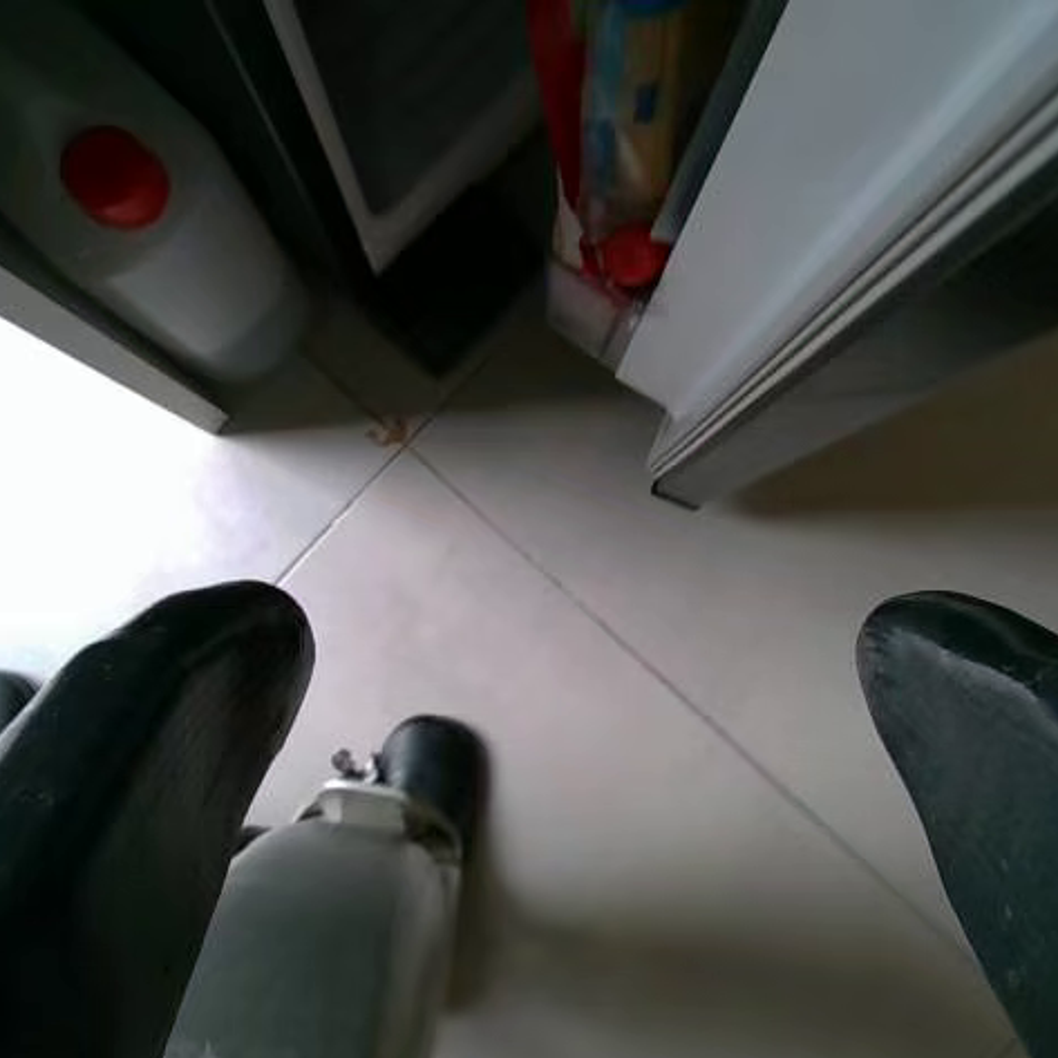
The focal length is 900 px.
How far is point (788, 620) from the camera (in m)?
0.633
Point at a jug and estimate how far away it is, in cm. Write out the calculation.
Pixel: (86, 189)
Opposite edges: (23, 235), (167, 92)
Span in the image = √((167 - 23)² + (235 - 92)²) = 203 px
Actual span ≈ 9.7 cm
Distance from the camera = focal length × actual span / span in the image = 900 × 9.7 / 203 = 43.0 cm
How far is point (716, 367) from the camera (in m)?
0.434
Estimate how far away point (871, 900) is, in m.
0.623
